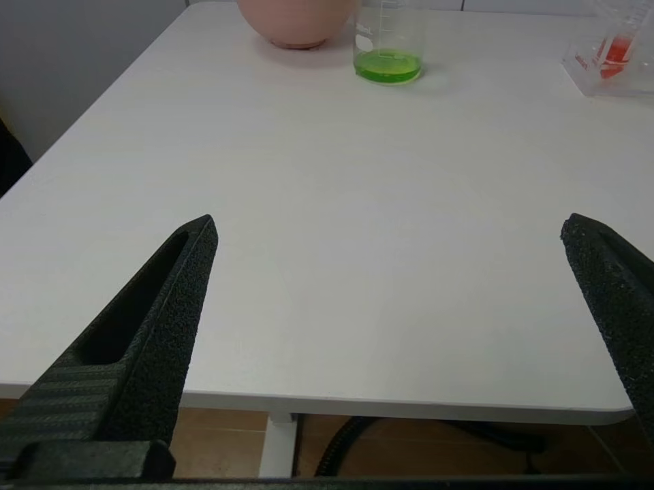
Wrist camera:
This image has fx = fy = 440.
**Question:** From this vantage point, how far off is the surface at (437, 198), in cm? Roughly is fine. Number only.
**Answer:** 33

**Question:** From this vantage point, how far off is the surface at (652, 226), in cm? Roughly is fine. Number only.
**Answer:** 30

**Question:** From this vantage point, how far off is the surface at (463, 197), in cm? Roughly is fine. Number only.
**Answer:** 33

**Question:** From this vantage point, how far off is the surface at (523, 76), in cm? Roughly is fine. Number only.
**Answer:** 45

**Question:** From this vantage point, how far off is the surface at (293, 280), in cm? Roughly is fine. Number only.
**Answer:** 28

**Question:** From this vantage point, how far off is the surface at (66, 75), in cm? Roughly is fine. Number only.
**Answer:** 78

